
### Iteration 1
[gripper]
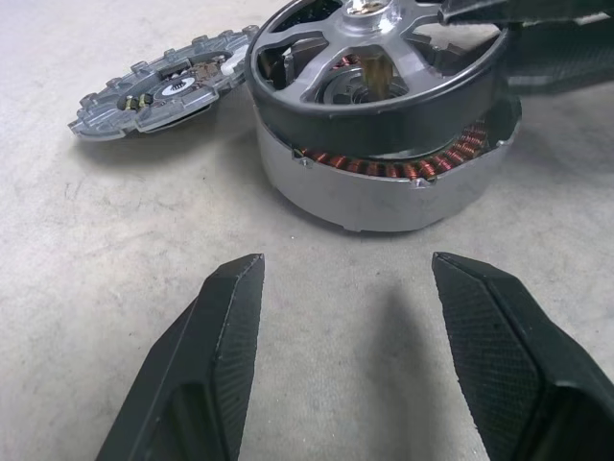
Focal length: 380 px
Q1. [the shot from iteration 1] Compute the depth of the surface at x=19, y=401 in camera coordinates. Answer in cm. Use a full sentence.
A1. From the lens, the surface at x=19, y=401 is about 8.5 cm away.

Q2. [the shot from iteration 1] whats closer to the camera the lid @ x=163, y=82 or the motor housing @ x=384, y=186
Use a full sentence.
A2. Looking at the lid @ x=163, y=82 and the motor housing @ x=384, y=186, the camera sits closer to the motor housing.


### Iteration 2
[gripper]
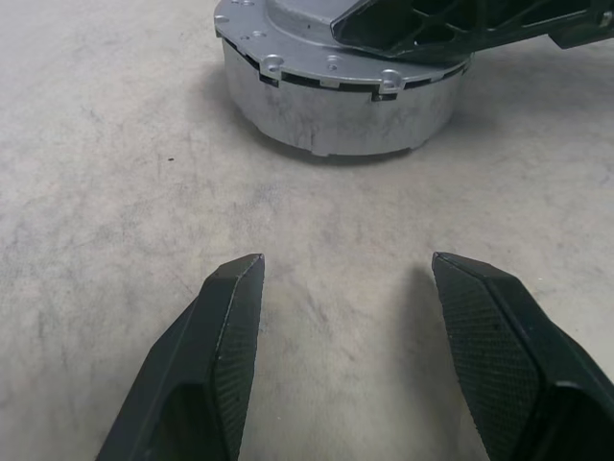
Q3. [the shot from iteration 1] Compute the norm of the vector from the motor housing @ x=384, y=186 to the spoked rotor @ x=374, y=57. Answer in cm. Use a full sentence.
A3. The vector from the motor housing @ x=384, y=186 to the spoked rotor @ x=374, y=57 has a length of 3.2 cm.

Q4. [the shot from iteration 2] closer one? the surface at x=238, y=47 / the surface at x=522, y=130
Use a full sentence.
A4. Depth-wise, of the surface at x=238, y=47 and the surface at x=522, y=130, the nearer is the surface at x=238, y=47.

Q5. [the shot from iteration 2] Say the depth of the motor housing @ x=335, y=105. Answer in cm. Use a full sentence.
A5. Measured from the camera, the motor housing @ x=335, y=105 is 9.6 cm away.

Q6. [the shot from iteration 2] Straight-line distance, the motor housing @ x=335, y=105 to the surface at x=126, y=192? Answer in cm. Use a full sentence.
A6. The surface at x=126, y=192 lies at a distance from the motor housing @ x=335, y=105 of about 6.5 cm.

